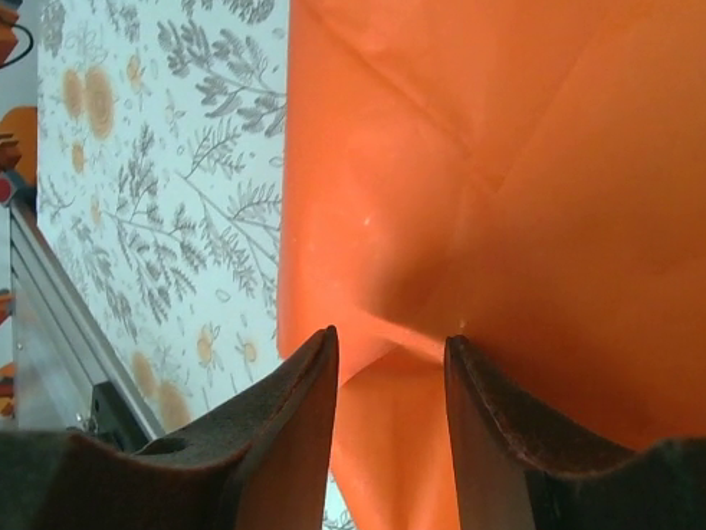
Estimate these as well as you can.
Q: point x=153, y=234 or point x=232, y=88 nearer to camera
[A] point x=232, y=88
[B] point x=153, y=234
A: A
Q: point x=564, y=342 or point x=652, y=23 nearer to camera
[A] point x=564, y=342
[B] point x=652, y=23
A: B
Q: point x=253, y=71 or point x=587, y=213 nearer to camera
[A] point x=587, y=213
[B] point x=253, y=71
A: A
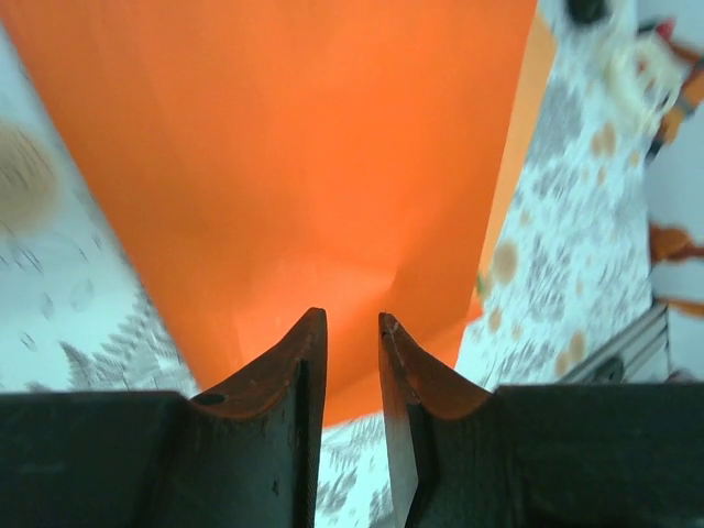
Q: point x=537, y=246 or point x=199, y=17 nearer to camera
[A] point x=537, y=246
[B] point x=199, y=17
A: B
Q: point x=600, y=61 or point x=185, y=172 nearer to camera
[A] point x=185, y=172
[B] point x=600, y=61
A: A
Q: point x=403, y=505 or point x=52, y=285 nearer to camera
[A] point x=52, y=285
[B] point x=403, y=505
A: B
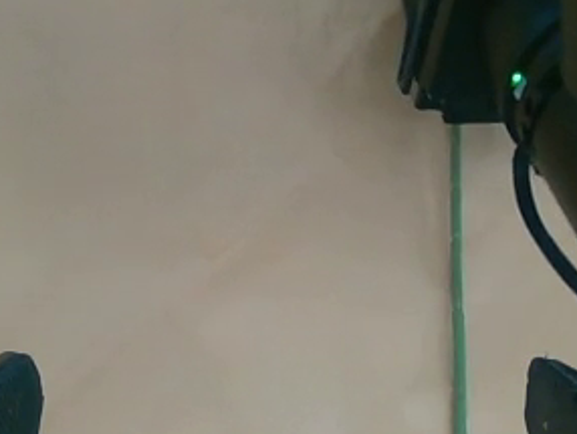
Q: point x=424, y=281 or point x=124, y=323 nearer to camera
[A] point x=424, y=281
[B] point x=124, y=323
A: B
Q: point x=394, y=287 or point x=61, y=251 nearer to camera
[A] point x=394, y=287
[B] point x=61, y=251
A: B
